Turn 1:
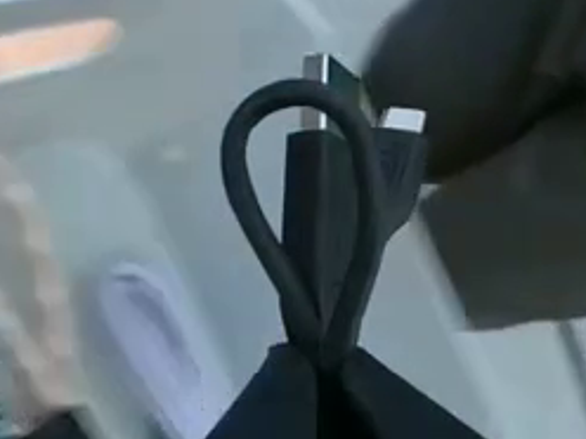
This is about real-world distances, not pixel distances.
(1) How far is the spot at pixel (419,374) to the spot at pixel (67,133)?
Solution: 0.110m
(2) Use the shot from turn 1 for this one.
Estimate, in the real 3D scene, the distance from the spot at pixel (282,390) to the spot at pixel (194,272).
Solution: 0.132m
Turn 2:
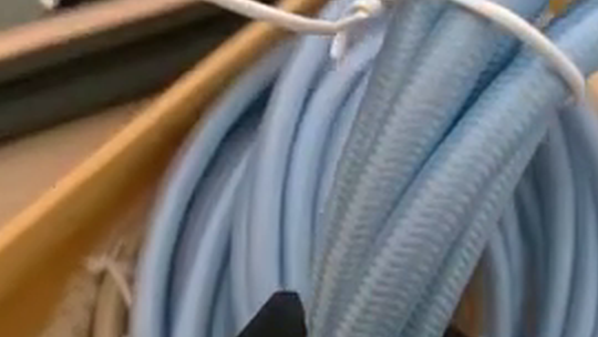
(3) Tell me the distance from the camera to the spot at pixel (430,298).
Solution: 0.078m
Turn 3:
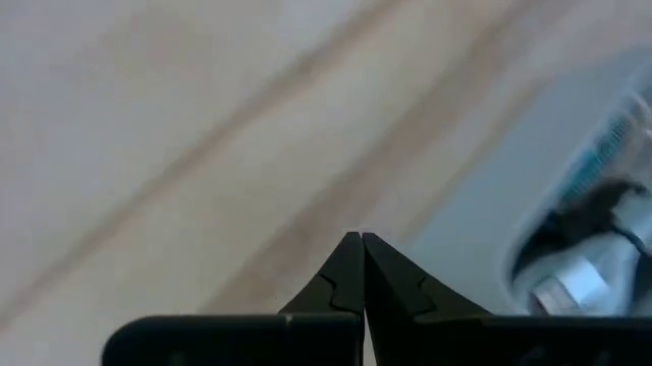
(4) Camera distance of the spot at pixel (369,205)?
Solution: 0.151m
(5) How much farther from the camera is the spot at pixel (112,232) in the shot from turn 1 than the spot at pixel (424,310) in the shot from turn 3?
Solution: 0.152m
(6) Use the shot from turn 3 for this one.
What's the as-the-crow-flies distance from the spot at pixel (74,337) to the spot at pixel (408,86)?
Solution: 0.166m
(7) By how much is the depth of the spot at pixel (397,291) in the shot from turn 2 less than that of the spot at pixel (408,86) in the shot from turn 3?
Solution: 0.080m
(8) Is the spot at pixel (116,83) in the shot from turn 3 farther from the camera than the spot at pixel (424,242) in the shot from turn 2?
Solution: yep
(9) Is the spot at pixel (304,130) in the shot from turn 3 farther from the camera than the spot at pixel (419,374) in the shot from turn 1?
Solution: nope
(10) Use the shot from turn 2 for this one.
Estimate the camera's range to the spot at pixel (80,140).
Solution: 0.203m
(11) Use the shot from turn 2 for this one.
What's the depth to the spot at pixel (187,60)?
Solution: 0.208m
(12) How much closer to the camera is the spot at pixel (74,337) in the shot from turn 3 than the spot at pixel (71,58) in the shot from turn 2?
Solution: 0.084m
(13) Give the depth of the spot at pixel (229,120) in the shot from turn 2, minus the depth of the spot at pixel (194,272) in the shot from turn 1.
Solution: -0.082m
